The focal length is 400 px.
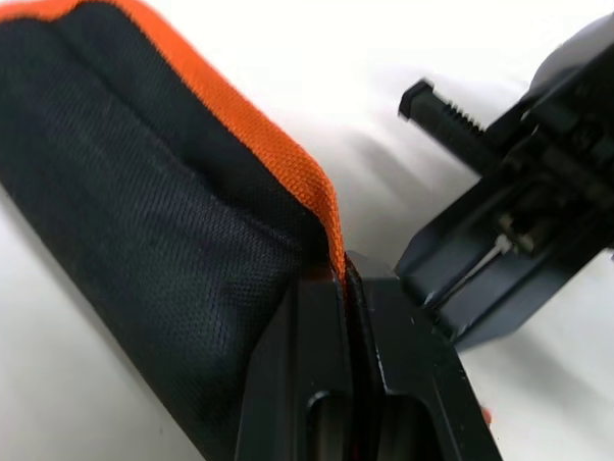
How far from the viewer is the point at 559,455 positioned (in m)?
0.113

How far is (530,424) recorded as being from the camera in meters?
0.116

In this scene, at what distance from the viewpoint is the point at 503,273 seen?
0.101m

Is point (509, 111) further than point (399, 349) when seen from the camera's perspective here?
Yes

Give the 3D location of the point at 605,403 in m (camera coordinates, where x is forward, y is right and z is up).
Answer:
(0.127, 0.094, -0.055)

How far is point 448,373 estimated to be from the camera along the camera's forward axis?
2.41 inches

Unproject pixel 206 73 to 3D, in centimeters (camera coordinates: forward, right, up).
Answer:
(12.2, -3.1, 4.8)

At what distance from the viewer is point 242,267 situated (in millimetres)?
93

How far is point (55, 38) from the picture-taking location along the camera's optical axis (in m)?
0.122

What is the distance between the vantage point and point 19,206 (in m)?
0.112

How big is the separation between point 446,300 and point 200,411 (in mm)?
62

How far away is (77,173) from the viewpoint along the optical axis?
103 millimetres

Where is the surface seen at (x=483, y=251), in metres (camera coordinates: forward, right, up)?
(0.104, 0.046, -0.005)

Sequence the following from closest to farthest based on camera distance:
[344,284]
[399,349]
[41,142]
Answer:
[399,349]
[344,284]
[41,142]

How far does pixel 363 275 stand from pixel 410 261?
27mm

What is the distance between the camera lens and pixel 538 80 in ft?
0.406

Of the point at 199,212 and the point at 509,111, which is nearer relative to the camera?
the point at 199,212

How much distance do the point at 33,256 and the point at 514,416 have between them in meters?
0.147

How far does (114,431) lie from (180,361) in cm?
3.0

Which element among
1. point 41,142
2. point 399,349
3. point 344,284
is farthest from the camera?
point 41,142

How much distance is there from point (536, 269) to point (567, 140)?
33 mm

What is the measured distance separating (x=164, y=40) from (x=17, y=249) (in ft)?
0.254

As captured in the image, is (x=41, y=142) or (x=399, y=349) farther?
(x=41, y=142)
